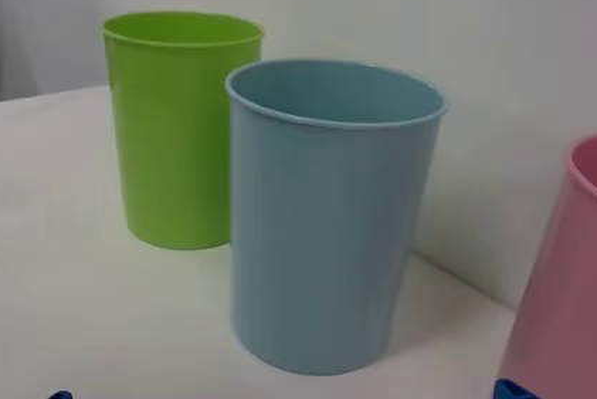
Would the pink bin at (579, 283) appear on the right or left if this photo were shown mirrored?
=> left
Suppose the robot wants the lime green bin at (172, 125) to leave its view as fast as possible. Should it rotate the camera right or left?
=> right
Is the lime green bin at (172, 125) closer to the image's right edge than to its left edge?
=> no
